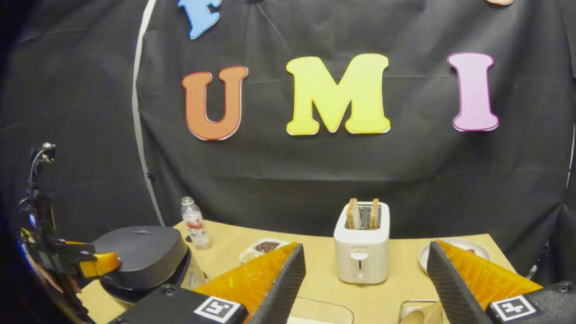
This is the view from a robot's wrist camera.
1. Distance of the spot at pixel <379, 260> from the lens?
Estimated at 48.9 cm.
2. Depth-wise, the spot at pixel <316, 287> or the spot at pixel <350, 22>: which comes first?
Looks like the spot at pixel <316, 287>.
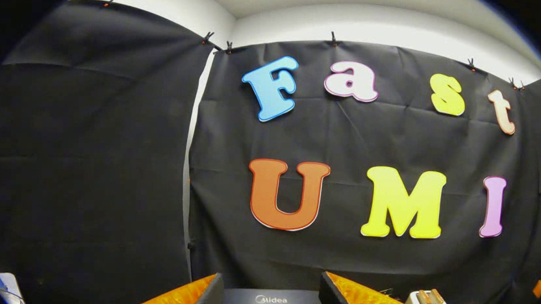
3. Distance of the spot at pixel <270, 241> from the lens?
Estimated at 73.2 cm.
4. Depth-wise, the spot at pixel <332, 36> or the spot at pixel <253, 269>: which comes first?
Looks like the spot at pixel <253, 269>.
